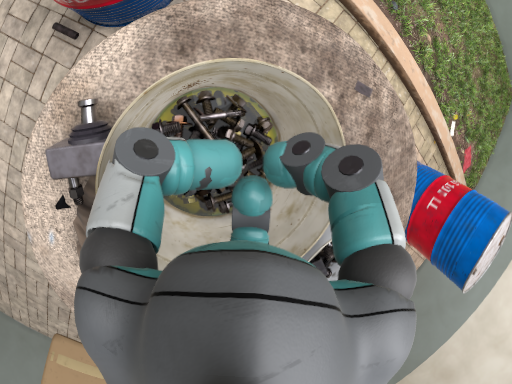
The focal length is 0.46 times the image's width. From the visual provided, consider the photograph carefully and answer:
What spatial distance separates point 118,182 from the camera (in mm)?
63

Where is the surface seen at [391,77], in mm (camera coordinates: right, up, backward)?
(850, 718, -1186)

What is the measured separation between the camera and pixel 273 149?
10.5cm

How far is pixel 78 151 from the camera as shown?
0.144m

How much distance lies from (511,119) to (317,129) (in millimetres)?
3869

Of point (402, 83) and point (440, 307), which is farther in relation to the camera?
point (440, 307)

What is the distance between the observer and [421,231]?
1.194m

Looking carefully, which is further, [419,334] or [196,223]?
[419,334]

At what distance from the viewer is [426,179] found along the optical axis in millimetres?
1260

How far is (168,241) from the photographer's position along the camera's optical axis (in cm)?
17.3

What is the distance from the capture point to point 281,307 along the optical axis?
28mm

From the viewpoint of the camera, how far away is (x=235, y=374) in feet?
0.077

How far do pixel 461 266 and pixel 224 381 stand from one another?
1470mm

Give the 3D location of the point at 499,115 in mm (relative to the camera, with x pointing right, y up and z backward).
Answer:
(3048, 957, -1691)

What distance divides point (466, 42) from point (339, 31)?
7.522ft

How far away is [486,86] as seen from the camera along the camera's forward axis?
1.394m

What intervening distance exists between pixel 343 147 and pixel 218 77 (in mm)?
92

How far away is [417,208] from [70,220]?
1599 mm

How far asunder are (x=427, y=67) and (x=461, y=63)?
2.004 feet

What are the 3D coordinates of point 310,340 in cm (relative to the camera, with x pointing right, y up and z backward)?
(0.8, -2.1, -2.9)

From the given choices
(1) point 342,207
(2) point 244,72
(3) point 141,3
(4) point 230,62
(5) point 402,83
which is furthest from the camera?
(5) point 402,83

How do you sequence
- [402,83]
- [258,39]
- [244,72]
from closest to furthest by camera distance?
[244,72] < [258,39] < [402,83]

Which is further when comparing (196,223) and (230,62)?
(196,223)
